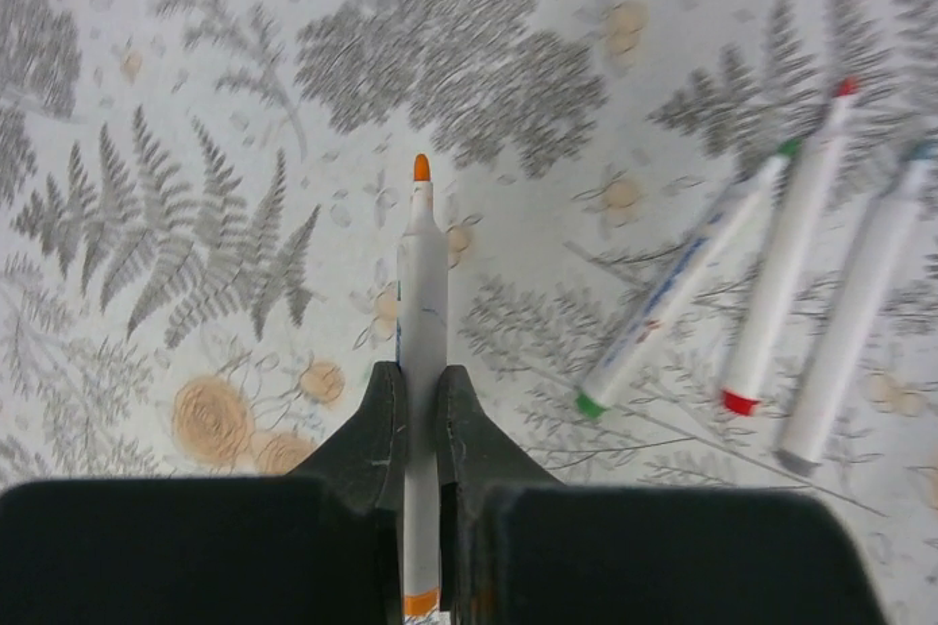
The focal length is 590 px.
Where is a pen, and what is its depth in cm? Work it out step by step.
Position in the image: (879, 250)
Endpoints: (791, 471), (921, 143)
Size in pixels = √((921 - 791)² + (471 - 143)²) = 353 px
True size ≈ 11.2 cm
Distance from the camera = focal length × true size / size in pixels = 590 × 11.2 / 353 = 18.7 cm
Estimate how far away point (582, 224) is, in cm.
20.9
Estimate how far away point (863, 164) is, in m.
0.186
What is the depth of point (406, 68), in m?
0.221
